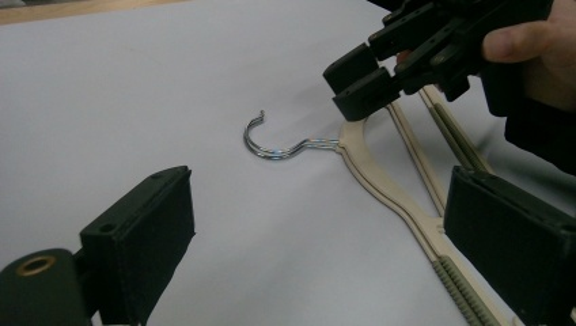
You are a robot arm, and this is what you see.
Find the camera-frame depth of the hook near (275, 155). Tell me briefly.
Estimated at 23.2cm.
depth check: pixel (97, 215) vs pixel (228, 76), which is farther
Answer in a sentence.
The more distant is pixel (228, 76).
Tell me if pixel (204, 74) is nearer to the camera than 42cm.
yes
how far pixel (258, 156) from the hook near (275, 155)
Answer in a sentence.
I get 1.3cm.
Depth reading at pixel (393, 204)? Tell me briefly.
Roughly 21.3cm.
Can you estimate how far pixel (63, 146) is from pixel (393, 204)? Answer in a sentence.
It comes to 23.8cm.
